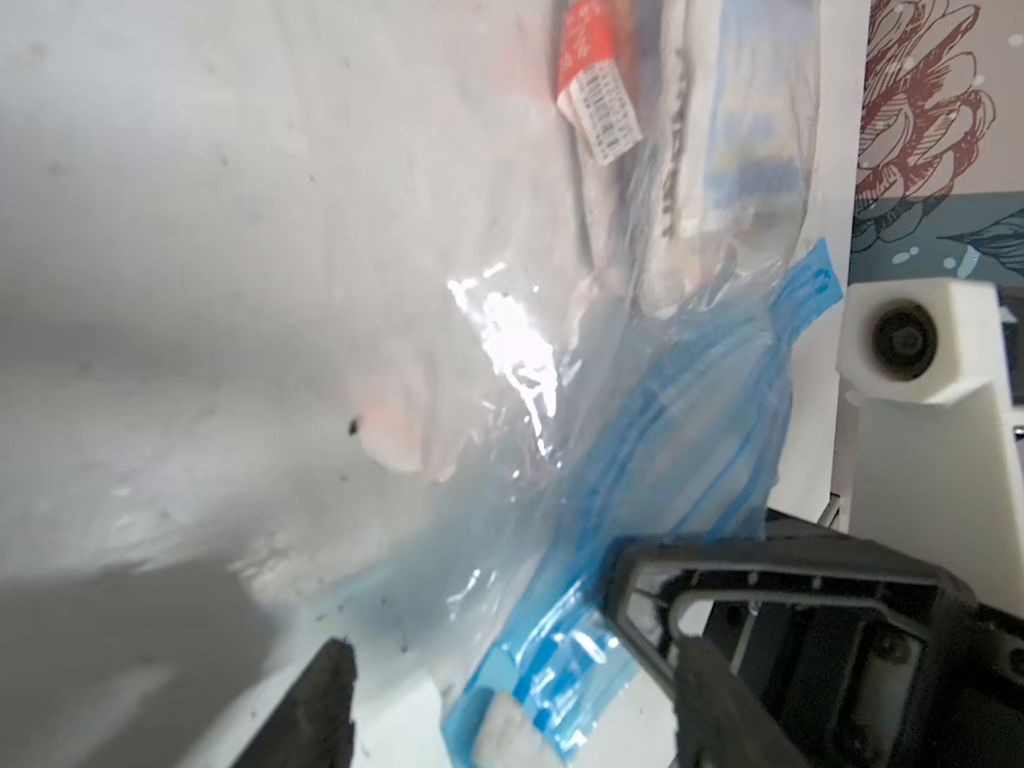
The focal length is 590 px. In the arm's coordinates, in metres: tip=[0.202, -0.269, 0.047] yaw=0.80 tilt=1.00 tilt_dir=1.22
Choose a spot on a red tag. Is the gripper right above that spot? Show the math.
Red tag: pixel (588, 45)
Spot straight below the gripper: (371, 596)
Gap right in the image ≈ 0.060 m
Gap up in the image ≈ 0.109 m
Image right, in the arm's axes = (cos(yaw), sin(yaw)) = (cos(0.80), sin(0.80)) = (0.697, 0.717)
Image up, in the arm's axes = (-sin(yaw), cos(yaw)) = (-0.717, 0.697)
Move = gap right × image right + gap up × image up = 0.060 × (0.697, 0.717) + 0.109 × (-0.717, 0.697) = (-0.036, 0.119) m
New position = tip + move = (0.202, -0.269) + (-0.036, 0.119) = (0.166, -0.150) m
Length of the move = √((-0.036)² + 0.119²) = 0.124 m
Lined up (within 0.02 m)? 0.124 ≥ 0.02, so no
